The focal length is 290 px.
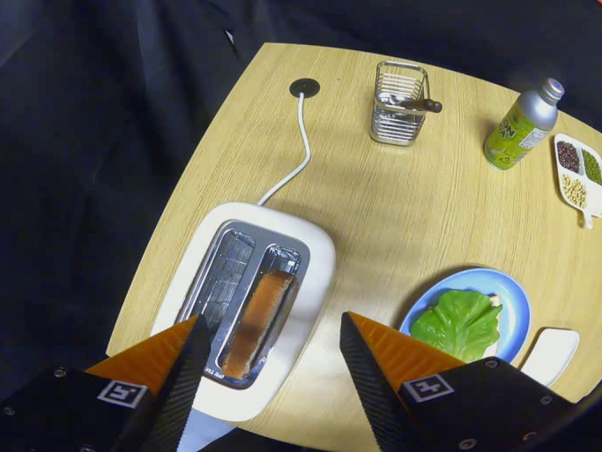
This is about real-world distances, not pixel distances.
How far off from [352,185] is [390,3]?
0.451m

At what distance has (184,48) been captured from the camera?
23.71 inches

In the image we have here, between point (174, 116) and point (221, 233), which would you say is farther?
point (174, 116)

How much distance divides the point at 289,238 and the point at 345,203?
19.7 centimetres

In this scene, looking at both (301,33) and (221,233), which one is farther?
(301,33)

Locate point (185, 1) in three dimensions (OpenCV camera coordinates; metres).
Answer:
(-0.277, -0.647, 0.468)

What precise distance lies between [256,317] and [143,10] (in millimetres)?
779

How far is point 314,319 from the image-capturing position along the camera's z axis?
212 mm

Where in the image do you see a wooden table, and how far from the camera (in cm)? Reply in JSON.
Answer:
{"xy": [389, 225], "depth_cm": 39.0}

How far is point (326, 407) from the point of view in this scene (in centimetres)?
33.1

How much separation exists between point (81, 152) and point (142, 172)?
8.30 inches

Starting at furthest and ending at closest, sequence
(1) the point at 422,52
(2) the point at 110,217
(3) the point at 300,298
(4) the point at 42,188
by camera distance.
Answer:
(2) the point at 110,217 > (1) the point at 422,52 > (4) the point at 42,188 > (3) the point at 300,298

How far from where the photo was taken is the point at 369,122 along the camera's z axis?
44.1 centimetres

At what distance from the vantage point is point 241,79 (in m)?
0.511

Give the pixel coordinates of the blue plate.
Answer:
[515,297]

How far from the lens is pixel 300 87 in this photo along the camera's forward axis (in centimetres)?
47.9

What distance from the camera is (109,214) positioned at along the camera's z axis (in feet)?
2.018

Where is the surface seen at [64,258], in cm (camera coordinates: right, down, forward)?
(-53.4, 10.1, 49.8)

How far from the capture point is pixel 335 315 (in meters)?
0.367
